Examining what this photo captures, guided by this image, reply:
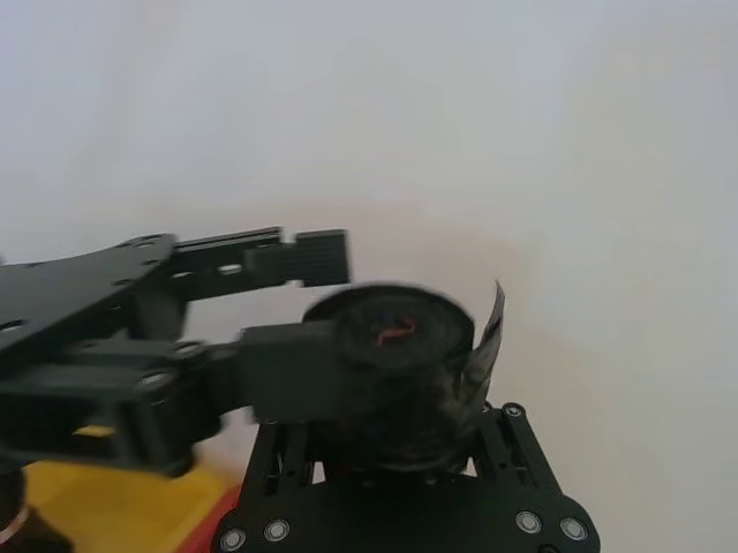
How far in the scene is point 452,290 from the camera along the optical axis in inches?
9.61

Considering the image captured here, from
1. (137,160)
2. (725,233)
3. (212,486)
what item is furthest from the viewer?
(212,486)

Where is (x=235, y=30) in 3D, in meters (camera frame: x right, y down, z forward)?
(-0.071, -0.135, 0.246)

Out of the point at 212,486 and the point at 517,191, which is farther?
the point at 212,486

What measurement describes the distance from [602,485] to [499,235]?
0.510 ft

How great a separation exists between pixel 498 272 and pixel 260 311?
15.6cm

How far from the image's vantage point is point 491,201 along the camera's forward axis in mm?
218

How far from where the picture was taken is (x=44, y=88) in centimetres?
31.6

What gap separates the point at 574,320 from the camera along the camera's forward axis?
0.23 metres

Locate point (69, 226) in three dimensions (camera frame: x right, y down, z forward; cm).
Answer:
(-22.8, -3.9, 34.7)

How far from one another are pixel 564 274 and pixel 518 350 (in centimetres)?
4.9

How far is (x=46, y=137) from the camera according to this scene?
12.95 inches

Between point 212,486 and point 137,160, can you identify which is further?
point 212,486

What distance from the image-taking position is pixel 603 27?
7.00 inches

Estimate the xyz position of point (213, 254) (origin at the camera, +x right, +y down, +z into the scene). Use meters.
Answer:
(-0.046, -0.007, 0.137)

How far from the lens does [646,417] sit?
229 mm

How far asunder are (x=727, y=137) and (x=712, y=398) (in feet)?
0.40

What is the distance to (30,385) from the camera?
0.08 meters

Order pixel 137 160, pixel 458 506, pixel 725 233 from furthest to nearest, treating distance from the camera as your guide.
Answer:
pixel 137 160 > pixel 725 233 > pixel 458 506

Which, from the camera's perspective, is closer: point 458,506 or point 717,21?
point 458,506

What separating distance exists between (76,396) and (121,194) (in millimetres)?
279

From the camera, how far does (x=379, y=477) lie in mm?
118

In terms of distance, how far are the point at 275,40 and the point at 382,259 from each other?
130 mm
